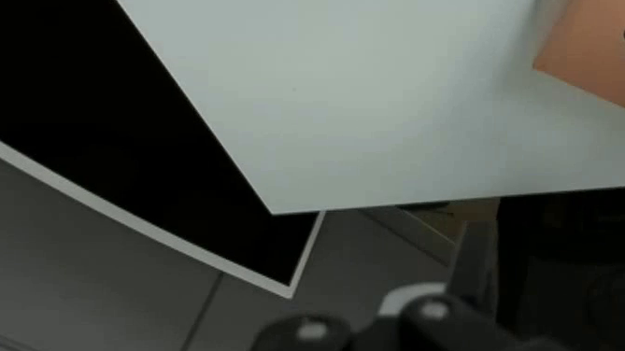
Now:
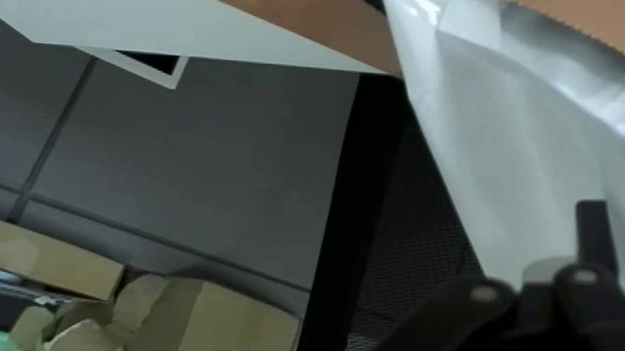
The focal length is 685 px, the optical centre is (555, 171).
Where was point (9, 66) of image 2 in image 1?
[152, 294]
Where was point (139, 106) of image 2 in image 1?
[249, 323]
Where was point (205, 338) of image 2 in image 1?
out of view
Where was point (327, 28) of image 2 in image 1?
[602, 81]
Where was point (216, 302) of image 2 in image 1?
out of view
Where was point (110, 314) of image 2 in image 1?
out of view
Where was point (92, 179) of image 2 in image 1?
out of view
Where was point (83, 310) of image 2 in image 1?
out of view
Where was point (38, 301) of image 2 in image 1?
out of view
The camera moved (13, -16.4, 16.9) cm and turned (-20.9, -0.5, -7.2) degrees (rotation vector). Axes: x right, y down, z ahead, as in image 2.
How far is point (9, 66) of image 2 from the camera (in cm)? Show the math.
Match in image 1: (152, 294)
Lens distortion: small
Without the rotation = (152, 294) rotated by (20.9, 0.5, 7.2) degrees = (158, -10)
Parallax in x = 158 - 9 = 149 px
Pixels from centre = 158 - 555 = -397 px
Depth = (focal length · move right - pixels from centre · move ahead) / parallax = (685 · 13 - (-397) · 16.9) / 149 = (8905 - (-6709.3)) / 149 = 15614.3 / 149 = 104.8 cm
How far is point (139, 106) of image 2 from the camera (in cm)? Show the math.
Match in image 1: (249, 323)
Lens distortion: small
Without the rotation = (249, 323) rotated by (20.9, 0.5, 7.2) degrees = (256, 31)
Parallax in x = 256 - 139 = 117 px
Pixels from centre = 256 - 555 = -299 px
Depth = (focal length · move right - pixels from centre · move ahead) / parallax = (685 · 13 - (-299) · 16.9) / 117 = (8905 - (-5053.1)) / 117 = 13958.1 / 117 = 119.3 cm
